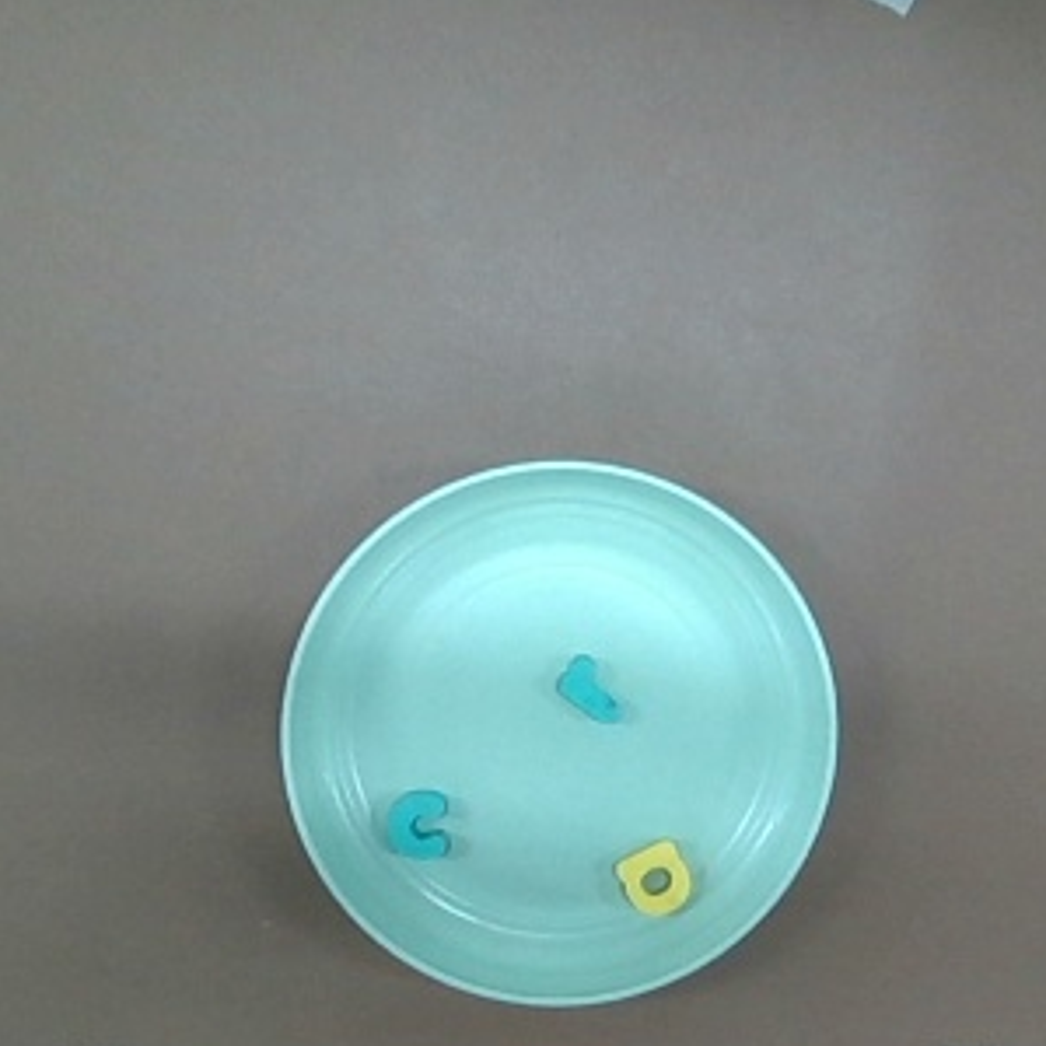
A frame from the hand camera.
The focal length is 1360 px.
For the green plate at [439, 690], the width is 20 cm.
